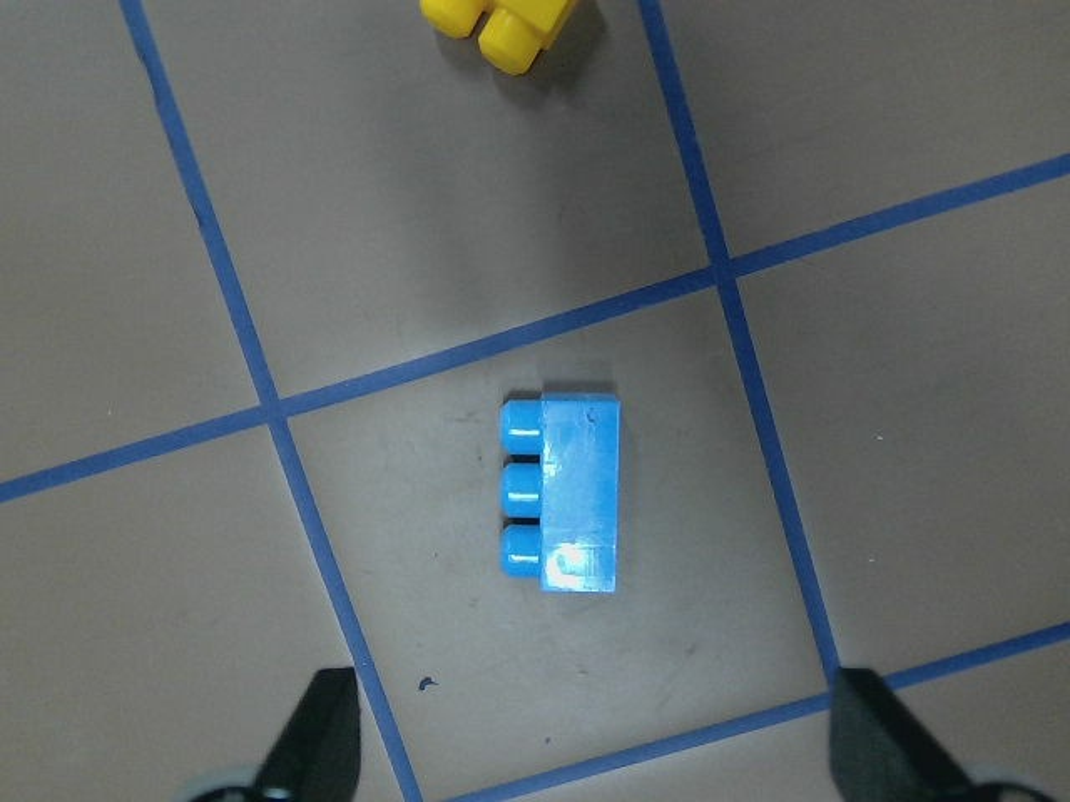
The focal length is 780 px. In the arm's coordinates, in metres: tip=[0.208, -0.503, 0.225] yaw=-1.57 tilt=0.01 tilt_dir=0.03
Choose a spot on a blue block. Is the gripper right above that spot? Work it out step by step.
Blue block: at (565, 488)
Where the gripper would land: (569, 479)
Error right in the image ≈ -0.002 m
Error up in the image ≈ -0.005 m
Image right, in the arm's axes = (cos(yaw), sin(yaw)) = (cos(-1.57), sin(-1.57)) = (0.001, -1.000)
Image up, in the arm's axes = (-sin(yaw), cos(yaw)) = (1.000, 0.001)
Move = error right × image right + error up × image up = -0.002 × (0.001, -1.000) + (-0.005) × (1.000, 0.001) = (-0.005, 0.002) m
Target = tip + move = (0.208, -0.503) + (-0.005, 0.002) = (0.203, -0.501) m
Distance to move = √((-0.005)² + 0.002²) = 0.005 m
Lined up (within 0.02 m)? 0.005 < 0.02, so yes
